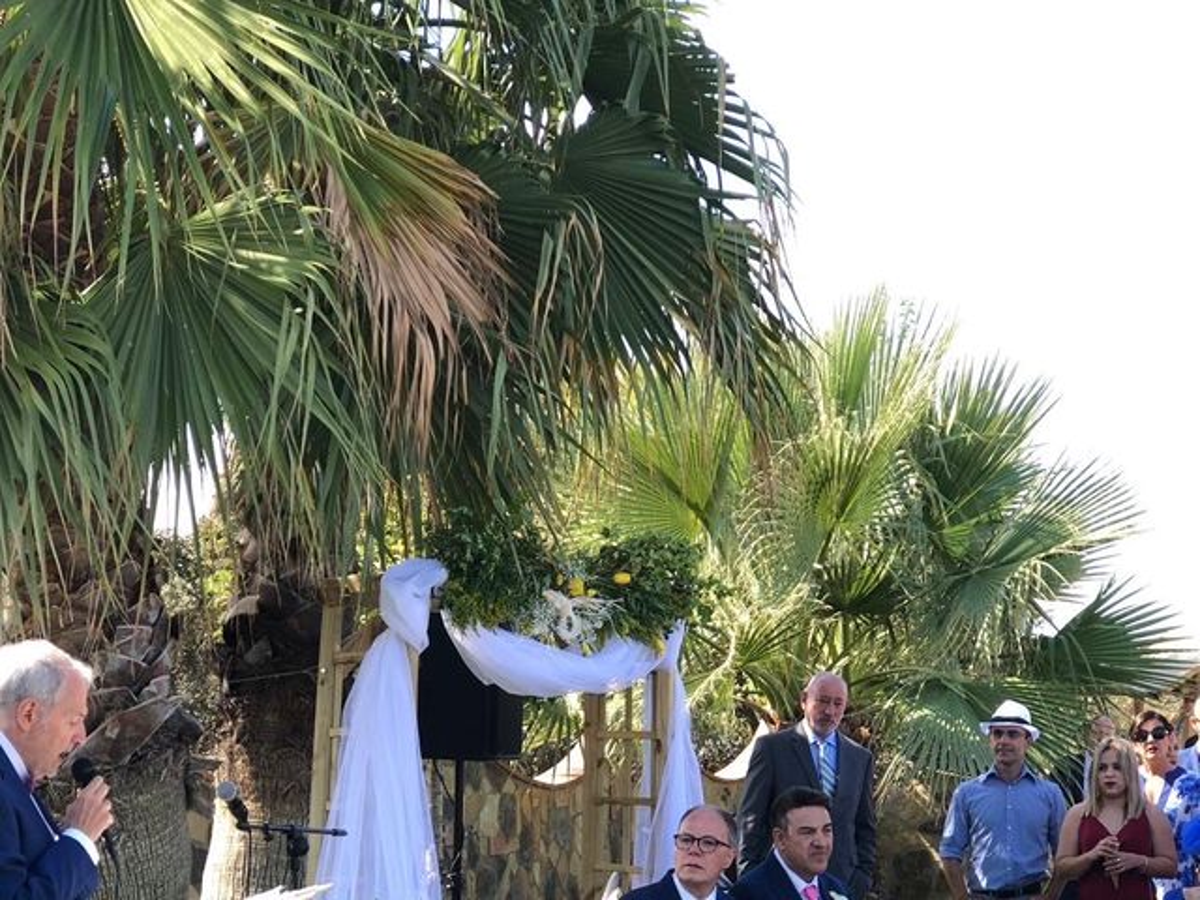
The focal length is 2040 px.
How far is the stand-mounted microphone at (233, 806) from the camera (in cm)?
589.5
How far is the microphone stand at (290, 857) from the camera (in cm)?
649.6
